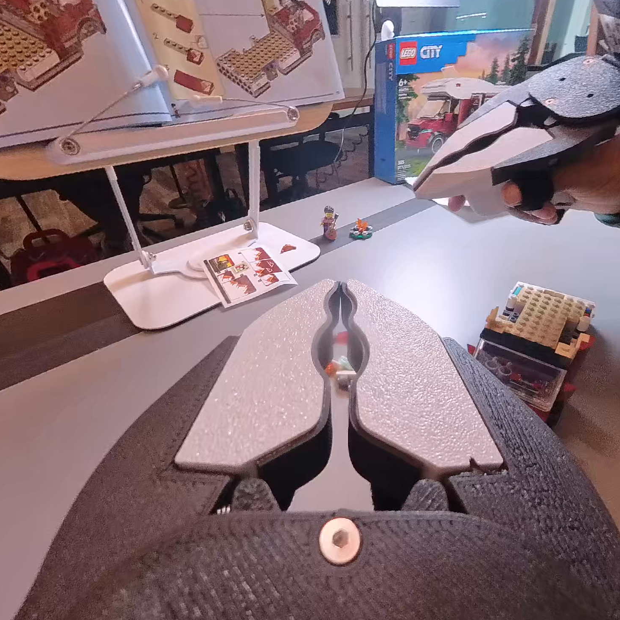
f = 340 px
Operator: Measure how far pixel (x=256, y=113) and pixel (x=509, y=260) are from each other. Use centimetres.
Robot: About 31.3 cm.
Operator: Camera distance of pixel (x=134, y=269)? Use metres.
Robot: About 0.441 m.
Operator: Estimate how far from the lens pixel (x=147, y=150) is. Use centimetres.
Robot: About 30.4 cm.
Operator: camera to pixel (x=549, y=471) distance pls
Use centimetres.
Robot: About 5.9 cm.
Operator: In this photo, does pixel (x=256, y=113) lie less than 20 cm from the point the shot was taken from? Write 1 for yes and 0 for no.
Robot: 0
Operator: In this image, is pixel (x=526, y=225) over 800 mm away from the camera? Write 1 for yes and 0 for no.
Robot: 0
